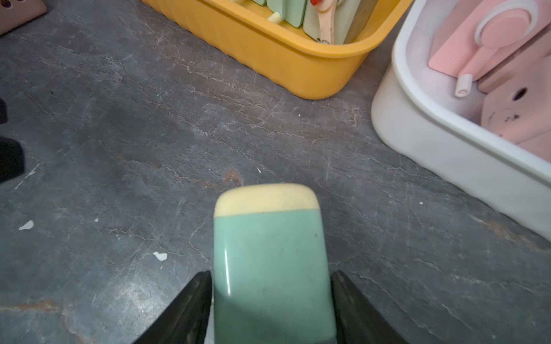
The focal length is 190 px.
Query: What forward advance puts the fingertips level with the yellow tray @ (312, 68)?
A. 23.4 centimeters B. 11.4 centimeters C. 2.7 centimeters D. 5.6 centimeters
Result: B.
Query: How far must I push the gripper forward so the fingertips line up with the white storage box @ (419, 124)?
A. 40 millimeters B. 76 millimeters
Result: B.
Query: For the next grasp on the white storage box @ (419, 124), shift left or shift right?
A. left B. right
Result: B.
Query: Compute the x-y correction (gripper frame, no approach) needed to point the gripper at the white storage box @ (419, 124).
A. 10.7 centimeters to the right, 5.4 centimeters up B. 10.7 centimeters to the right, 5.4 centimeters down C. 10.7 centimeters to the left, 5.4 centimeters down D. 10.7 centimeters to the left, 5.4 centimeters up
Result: A.
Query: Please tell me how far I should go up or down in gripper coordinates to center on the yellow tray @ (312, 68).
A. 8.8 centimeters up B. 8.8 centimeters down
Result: A.
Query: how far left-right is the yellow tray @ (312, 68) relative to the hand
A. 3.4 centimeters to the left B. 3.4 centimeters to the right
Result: B.
